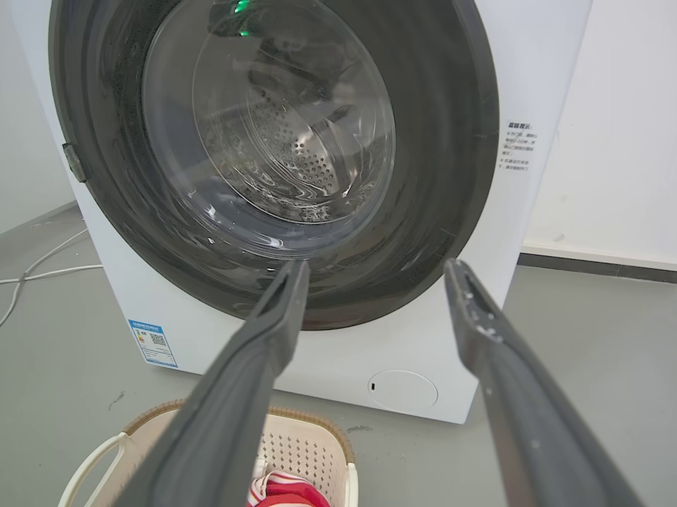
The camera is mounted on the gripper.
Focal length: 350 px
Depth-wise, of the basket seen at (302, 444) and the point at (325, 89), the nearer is the point at (325, 89).
